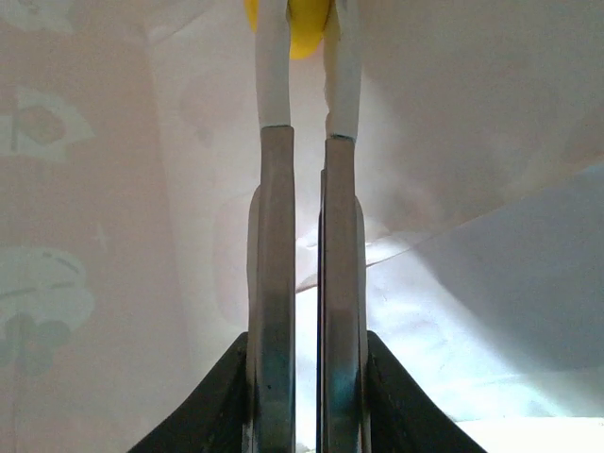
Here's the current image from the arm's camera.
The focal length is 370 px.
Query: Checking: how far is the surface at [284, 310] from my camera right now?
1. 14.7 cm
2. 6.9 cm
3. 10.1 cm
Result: 2.
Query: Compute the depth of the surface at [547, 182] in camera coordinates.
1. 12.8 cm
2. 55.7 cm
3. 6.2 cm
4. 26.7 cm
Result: 1.
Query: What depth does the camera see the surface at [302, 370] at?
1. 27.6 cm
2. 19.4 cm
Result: 2.
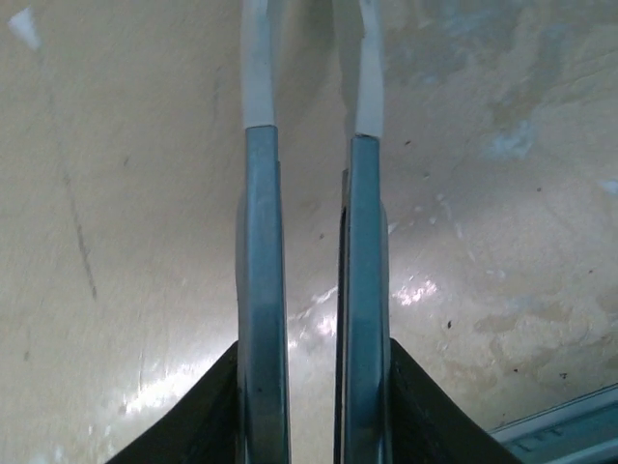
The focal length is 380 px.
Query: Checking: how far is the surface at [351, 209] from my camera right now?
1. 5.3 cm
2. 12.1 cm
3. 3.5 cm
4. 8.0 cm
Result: 4.
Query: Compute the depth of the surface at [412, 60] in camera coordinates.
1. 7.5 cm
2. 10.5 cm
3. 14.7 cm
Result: 3.
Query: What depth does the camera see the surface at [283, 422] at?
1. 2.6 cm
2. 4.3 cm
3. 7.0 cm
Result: 3.
